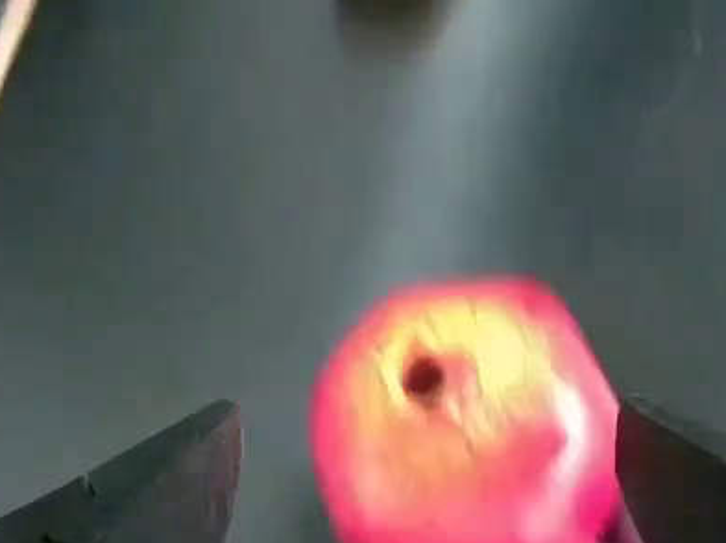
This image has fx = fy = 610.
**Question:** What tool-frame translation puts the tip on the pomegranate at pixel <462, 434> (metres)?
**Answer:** Right 0.006 m, down 0.009 m, forward 0.014 m

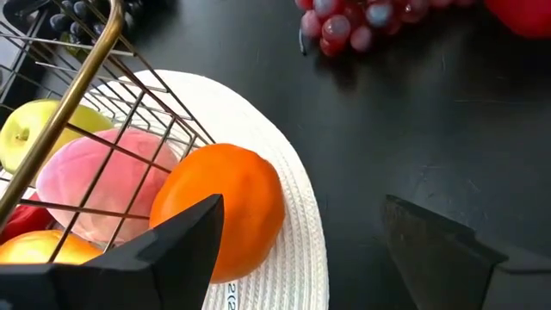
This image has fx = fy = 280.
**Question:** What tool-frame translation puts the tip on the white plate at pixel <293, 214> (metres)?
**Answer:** Left 0.001 m, down 0.041 m, forward 0.060 m

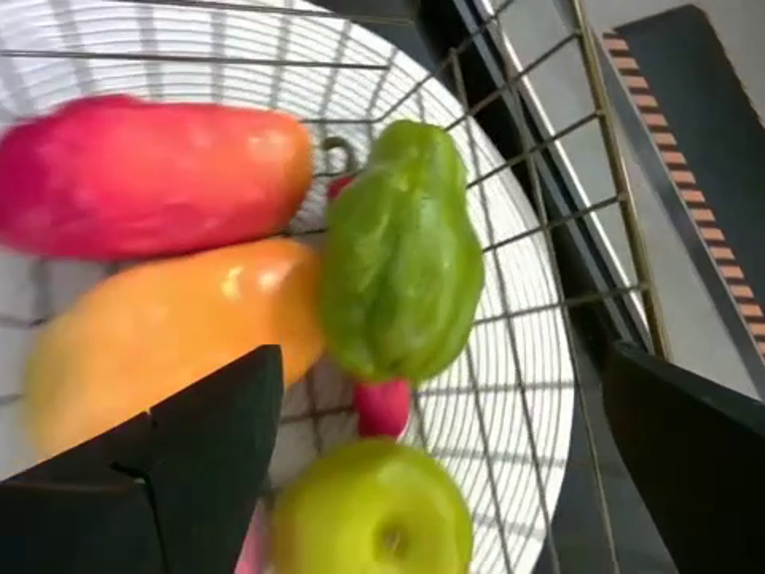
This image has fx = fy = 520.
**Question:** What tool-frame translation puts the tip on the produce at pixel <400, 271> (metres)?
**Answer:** Left 0.012 m, up 0.000 m, forward 0.064 m

